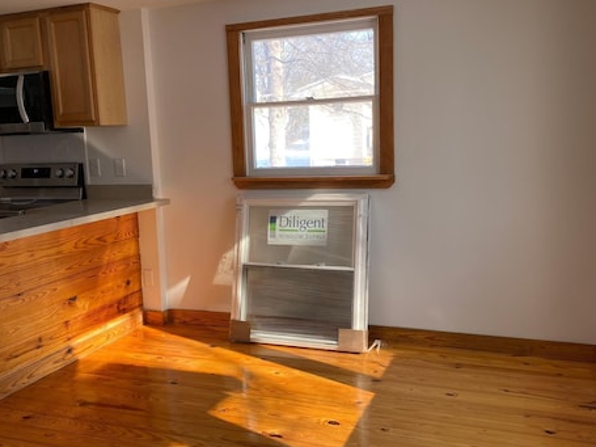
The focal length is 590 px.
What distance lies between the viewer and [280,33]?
12.0 feet

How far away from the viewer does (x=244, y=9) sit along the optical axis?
12.0 ft

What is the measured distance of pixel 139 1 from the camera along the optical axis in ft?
12.0

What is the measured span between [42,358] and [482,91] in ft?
9.31

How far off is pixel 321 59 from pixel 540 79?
1.23 meters

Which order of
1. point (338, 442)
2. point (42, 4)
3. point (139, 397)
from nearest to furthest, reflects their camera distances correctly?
point (338, 442) → point (139, 397) → point (42, 4)

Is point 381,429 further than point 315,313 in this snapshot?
No

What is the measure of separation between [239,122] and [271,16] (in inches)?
26.6

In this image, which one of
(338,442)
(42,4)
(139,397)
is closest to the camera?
(338,442)

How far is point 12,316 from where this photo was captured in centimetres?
303

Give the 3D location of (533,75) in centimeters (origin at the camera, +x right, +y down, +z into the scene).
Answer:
(125, -78, 318)

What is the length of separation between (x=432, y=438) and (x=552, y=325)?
122cm

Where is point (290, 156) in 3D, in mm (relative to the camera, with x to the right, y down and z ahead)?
(-52, -424, 3764)

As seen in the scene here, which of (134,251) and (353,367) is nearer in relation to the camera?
(353,367)

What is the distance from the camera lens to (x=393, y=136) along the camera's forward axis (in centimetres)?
346

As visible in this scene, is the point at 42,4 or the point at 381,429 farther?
the point at 42,4

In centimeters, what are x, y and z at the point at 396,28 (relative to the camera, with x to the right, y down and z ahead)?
(56, -111, 338)

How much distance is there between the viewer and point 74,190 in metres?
4.13

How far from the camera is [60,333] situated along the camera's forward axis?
338cm

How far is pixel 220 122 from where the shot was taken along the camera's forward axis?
383 centimetres

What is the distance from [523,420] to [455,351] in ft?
2.74

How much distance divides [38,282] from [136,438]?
114 cm

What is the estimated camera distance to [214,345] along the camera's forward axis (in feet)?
12.2
